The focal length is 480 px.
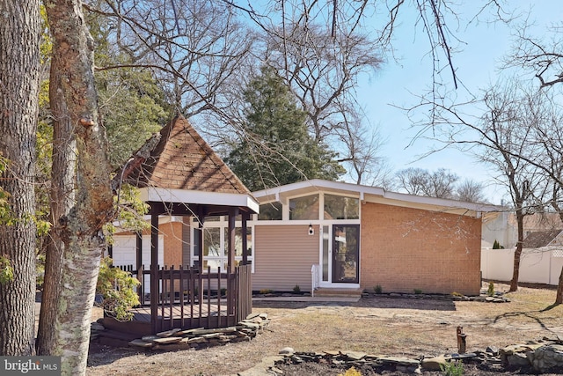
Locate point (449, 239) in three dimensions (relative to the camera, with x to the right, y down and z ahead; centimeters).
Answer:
(503, 153, 1452)

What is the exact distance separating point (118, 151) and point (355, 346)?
9.74 metres

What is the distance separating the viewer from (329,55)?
379cm

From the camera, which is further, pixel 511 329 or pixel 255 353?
pixel 511 329

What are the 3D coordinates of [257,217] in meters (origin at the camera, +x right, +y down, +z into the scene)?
(-0.79, 0.95, 15.84)

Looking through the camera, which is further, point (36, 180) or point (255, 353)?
point (255, 353)

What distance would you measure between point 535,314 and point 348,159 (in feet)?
50.6

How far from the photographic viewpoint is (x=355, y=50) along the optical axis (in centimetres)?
414

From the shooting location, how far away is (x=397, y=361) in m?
5.91

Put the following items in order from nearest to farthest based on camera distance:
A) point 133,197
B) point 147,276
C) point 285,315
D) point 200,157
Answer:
point 133,197
point 200,157
point 285,315
point 147,276

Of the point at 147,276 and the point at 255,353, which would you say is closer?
the point at 255,353

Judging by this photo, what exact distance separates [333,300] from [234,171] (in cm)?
915

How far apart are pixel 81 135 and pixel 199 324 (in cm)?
547

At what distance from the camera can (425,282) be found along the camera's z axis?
48.1ft

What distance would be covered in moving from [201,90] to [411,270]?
367 inches

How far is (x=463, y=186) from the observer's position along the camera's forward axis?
40.4 metres

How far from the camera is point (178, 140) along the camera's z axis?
28.4 feet

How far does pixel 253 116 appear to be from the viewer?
21.2 m

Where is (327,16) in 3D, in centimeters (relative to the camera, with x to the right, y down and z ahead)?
(34, -125, 353)

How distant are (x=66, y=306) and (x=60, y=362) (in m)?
0.36

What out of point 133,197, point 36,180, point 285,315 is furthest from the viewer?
point 285,315

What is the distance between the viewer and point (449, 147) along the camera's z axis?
306 inches

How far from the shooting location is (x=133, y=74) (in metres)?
12.7
